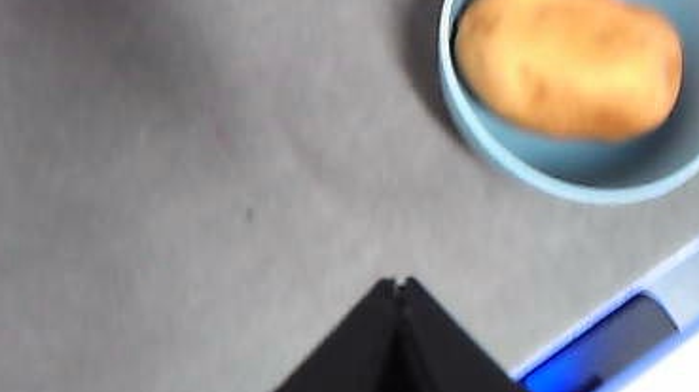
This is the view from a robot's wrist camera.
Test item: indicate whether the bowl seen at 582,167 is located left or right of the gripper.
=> Right.
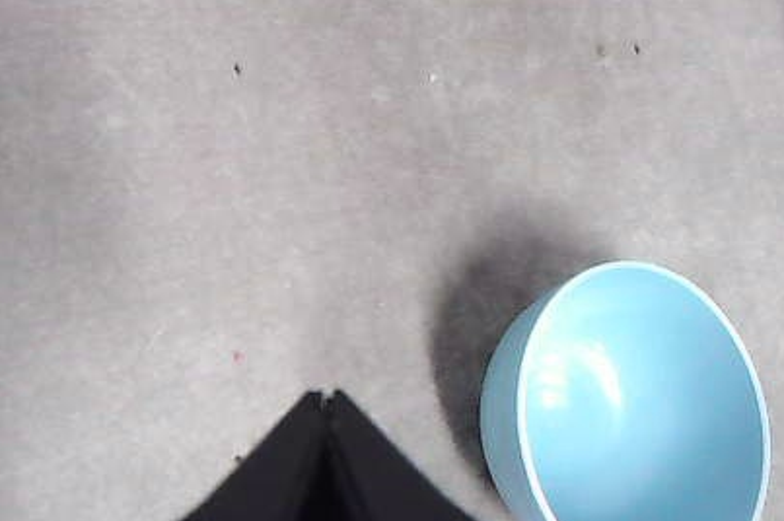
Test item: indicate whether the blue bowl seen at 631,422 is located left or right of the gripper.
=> Right.
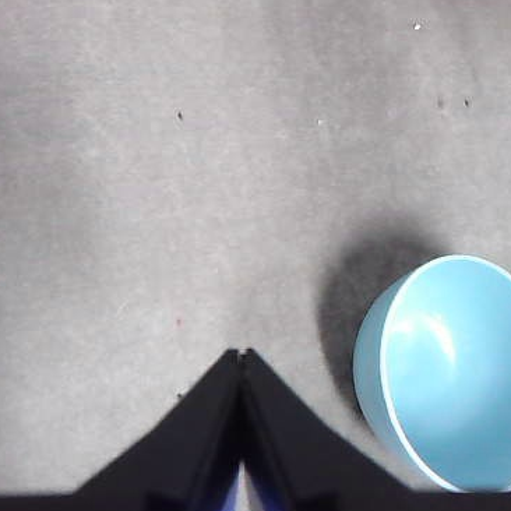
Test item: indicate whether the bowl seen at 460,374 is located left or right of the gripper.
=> Right.
